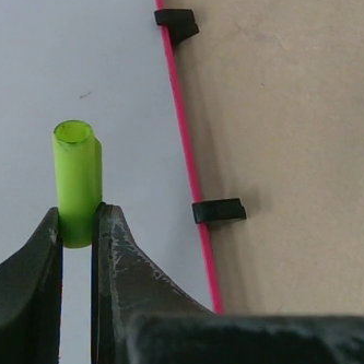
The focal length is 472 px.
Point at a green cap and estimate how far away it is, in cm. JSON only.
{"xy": [76, 183], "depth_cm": 12.7}
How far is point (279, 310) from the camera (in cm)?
28.4
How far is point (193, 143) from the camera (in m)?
0.356
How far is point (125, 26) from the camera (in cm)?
36.1
